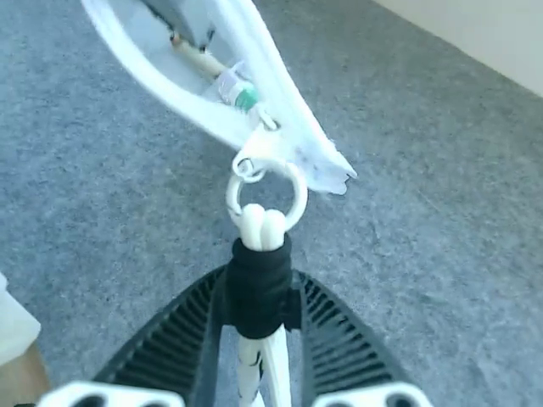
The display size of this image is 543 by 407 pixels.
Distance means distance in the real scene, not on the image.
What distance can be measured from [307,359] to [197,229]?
187mm

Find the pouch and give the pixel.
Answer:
(280, 110)

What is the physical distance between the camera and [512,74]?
0.428 m

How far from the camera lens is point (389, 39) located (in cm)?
46.4

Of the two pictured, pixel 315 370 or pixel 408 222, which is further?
pixel 408 222

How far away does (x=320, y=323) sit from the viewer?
0.099 meters

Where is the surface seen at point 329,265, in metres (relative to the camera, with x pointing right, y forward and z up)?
(0.032, 0.254, -0.041)

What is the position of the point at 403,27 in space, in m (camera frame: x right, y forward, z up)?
(0.154, 0.487, 0.224)

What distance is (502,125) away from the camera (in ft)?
1.234

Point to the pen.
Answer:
[216,76]

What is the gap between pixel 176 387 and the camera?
0.079 metres

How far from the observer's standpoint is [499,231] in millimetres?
289

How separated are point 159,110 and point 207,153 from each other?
6.9 centimetres

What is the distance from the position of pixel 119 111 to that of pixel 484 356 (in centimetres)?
32.8

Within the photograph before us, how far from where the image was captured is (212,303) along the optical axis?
0.348 ft

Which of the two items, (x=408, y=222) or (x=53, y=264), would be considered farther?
(x=408, y=222)

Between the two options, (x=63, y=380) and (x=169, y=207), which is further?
(x=169, y=207)

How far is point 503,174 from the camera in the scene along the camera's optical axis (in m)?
0.331
